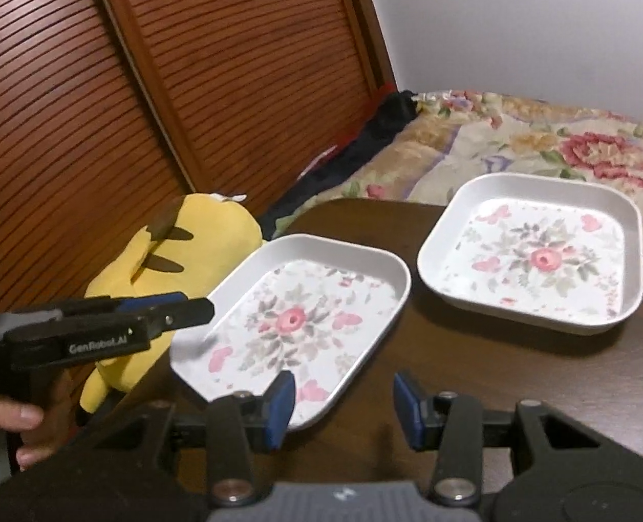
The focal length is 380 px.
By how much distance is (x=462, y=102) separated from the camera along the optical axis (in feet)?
3.436

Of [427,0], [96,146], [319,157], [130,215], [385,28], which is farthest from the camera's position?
[385,28]

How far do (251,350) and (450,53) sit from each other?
6.275ft

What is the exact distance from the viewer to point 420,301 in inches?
8.27

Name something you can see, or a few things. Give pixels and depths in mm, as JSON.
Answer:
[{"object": "yellow plush toy", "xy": [175, 272], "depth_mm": 565}, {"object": "slatted wooden wardrobe", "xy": [88, 82], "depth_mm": 527}]

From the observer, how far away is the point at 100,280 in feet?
1.797

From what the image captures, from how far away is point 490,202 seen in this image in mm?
261

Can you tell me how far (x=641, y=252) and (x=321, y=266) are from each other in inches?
8.53

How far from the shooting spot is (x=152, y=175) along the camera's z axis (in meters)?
0.669

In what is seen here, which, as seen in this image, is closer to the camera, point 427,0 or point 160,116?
point 160,116

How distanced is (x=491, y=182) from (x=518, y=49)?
1.670 m

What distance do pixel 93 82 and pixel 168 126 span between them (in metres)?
0.182

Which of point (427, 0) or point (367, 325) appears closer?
point (367, 325)

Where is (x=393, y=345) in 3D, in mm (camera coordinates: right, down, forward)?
(38, 45, 192)

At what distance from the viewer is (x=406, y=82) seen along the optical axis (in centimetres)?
188.5

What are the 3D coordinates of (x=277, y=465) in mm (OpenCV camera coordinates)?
(-23, 98, 161)

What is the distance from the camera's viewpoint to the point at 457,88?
5.648 ft

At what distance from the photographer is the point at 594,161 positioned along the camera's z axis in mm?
681
